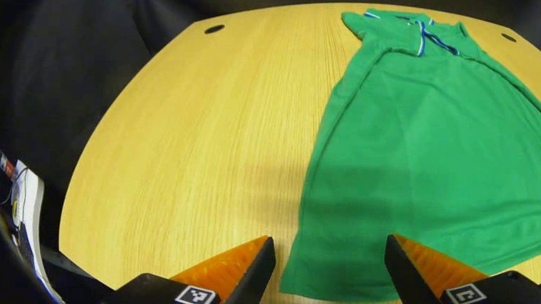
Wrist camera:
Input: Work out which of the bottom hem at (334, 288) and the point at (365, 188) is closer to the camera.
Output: The bottom hem at (334, 288)
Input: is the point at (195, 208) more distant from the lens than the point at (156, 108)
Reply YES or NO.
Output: NO
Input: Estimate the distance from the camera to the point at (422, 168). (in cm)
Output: About 16.4 centimetres
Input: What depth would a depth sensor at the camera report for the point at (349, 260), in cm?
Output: About 14.0 centimetres
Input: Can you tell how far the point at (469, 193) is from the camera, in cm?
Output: About 13.5 centimetres
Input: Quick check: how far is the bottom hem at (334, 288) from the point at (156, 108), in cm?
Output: About 36.1 centimetres
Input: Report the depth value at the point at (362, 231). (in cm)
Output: About 15.0 centimetres
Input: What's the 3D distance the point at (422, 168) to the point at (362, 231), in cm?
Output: About 8.3 centimetres
